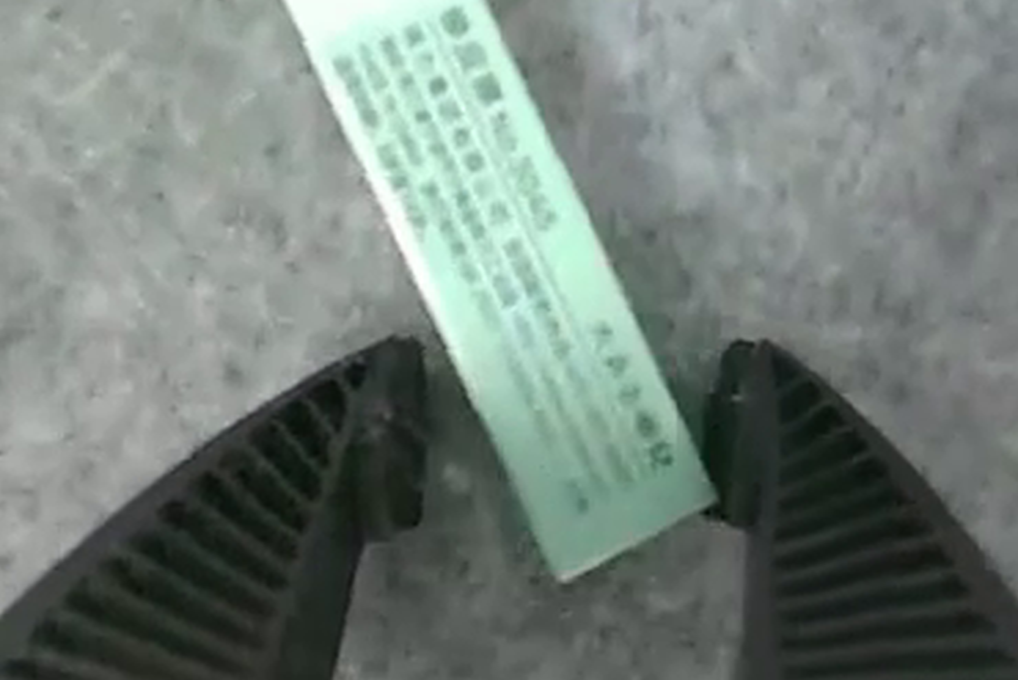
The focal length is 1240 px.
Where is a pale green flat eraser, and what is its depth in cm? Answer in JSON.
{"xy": [488, 235], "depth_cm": 11.6}
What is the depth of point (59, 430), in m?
0.115
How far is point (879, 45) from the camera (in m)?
0.125
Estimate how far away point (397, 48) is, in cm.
11.5
